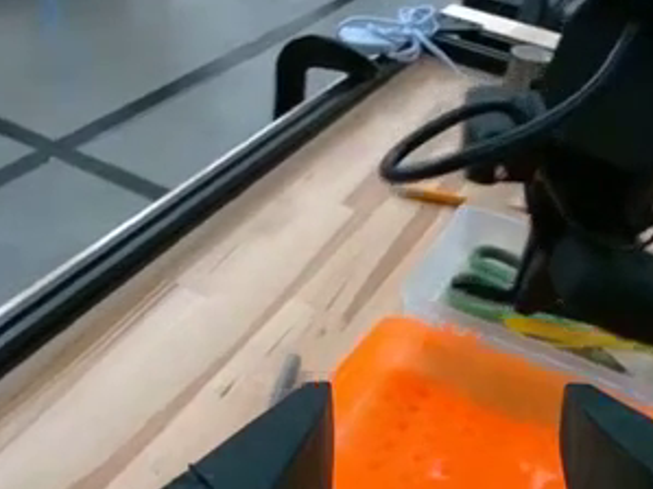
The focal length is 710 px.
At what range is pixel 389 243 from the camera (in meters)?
0.532

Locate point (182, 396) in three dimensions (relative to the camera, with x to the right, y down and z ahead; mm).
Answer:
(-80, 86, 402)

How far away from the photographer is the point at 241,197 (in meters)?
0.567

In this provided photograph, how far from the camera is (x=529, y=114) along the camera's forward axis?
0.334 meters

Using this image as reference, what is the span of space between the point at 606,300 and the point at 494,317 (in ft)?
0.461

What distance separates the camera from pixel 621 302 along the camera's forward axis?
0.311 metres

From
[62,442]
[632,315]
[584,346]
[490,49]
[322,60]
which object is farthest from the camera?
[490,49]

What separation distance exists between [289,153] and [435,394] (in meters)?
0.287

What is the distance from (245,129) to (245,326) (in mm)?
2223

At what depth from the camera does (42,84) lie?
2.819 meters

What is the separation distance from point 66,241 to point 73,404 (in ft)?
5.688

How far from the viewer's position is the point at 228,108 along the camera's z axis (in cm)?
275.9

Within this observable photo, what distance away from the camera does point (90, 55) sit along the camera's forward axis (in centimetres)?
305.5

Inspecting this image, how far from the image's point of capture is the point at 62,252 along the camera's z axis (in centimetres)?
198.7

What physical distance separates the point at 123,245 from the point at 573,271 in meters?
0.302

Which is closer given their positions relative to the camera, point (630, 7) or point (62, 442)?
point (630, 7)

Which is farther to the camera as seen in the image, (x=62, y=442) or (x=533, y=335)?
(x=533, y=335)

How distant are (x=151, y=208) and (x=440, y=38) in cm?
44.5

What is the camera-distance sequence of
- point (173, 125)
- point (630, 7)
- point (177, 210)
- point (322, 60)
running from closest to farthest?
1. point (630, 7)
2. point (177, 210)
3. point (322, 60)
4. point (173, 125)

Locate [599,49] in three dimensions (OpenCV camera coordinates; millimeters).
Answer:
(102, -73, 261)

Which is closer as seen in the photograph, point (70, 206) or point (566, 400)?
point (566, 400)

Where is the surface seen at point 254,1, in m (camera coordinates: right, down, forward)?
(-0.349, -1.217, 3.702)

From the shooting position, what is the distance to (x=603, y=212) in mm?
341
